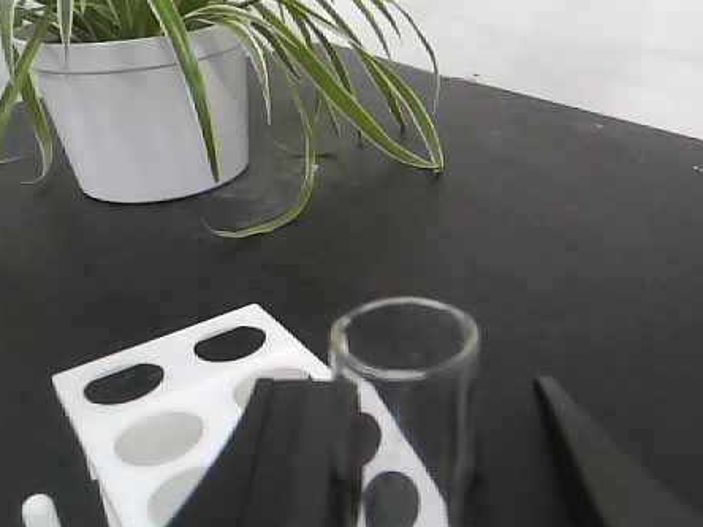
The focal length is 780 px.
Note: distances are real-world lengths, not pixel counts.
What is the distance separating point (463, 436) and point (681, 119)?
631mm

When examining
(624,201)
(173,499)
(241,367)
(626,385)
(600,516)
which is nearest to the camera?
(600,516)

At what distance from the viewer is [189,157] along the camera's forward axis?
612mm

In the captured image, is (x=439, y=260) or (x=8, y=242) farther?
(x=8, y=242)

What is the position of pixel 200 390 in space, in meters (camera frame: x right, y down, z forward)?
(-0.044, 0.037, 0.234)

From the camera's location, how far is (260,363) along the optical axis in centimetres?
24.7

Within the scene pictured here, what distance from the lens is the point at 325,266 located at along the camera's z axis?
0.504 m

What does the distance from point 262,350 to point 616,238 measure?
32.4 centimetres

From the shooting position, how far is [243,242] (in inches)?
21.42

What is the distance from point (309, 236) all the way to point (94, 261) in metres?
0.143

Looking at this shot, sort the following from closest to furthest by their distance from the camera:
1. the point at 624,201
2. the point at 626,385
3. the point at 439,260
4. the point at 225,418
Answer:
the point at 225,418, the point at 626,385, the point at 439,260, the point at 624,201

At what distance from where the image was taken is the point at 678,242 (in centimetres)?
48.8

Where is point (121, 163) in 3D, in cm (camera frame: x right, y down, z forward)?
(-17.4, -7.6, 60.4)

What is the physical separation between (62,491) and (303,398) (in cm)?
27.2

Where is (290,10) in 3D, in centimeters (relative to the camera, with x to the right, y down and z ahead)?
(-4.7, -19.8, 60.7)

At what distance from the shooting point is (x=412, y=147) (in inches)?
26.78

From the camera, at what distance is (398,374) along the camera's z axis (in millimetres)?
104

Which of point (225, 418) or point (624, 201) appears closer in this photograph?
point (225, 418)

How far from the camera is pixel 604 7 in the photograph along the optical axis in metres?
0.683

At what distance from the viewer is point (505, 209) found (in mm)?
559

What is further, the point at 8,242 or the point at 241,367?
the point at 8,242

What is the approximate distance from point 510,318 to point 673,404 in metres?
0.102

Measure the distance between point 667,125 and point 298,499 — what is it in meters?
0.662
